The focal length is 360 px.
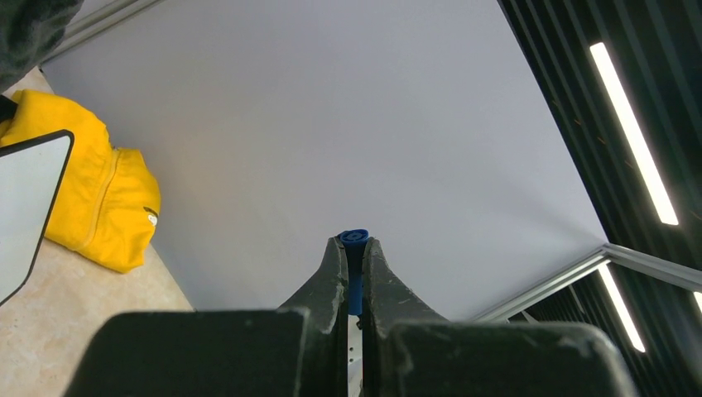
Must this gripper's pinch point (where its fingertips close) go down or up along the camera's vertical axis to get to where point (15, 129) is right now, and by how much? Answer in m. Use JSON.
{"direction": "up", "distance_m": 0.119}

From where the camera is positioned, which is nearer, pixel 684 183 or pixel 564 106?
pixel 684 183

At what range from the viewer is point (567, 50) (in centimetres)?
237.8

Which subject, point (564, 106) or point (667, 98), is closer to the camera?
point (667, 98)

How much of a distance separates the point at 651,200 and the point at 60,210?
3.00m

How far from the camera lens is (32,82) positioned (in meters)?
0.66

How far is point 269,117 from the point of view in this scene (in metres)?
0.81

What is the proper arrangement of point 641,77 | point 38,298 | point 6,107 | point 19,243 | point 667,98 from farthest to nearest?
point 641,77
point 667,98
point 6,107
point 38,298
point 19,243

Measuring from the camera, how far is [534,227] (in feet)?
2.88

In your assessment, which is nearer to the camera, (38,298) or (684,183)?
(38,298)

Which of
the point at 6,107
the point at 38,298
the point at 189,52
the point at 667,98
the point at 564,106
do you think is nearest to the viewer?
the point at 38,298

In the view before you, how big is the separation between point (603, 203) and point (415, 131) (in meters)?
2.73

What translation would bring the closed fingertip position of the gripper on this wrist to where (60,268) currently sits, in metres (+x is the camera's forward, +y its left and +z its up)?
(0.364, 0.432, -0.082)

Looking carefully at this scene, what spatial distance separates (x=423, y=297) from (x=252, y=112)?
597 millimetres

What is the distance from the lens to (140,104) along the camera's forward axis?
2.572 feet

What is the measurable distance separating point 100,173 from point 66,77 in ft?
1.02

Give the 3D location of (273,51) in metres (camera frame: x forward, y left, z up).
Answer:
(0.789, 0.185, 0.325)

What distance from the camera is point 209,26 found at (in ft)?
2.54

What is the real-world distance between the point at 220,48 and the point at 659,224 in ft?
9.52

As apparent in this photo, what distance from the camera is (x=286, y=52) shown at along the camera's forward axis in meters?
0.79

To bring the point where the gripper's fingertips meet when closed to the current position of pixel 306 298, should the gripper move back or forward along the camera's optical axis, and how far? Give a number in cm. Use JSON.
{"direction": "back", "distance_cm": 6.6}

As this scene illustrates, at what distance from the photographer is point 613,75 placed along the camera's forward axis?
208.4 centimetres

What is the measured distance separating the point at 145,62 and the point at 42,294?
525 millimetres

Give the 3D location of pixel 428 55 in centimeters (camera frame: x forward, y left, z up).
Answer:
(81.0, -16.2, 32.6)

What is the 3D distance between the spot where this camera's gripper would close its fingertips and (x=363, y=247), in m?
0.02

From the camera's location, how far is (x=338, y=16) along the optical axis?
788 mm

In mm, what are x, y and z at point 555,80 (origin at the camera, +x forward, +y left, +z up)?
(2732, -1527, 909)
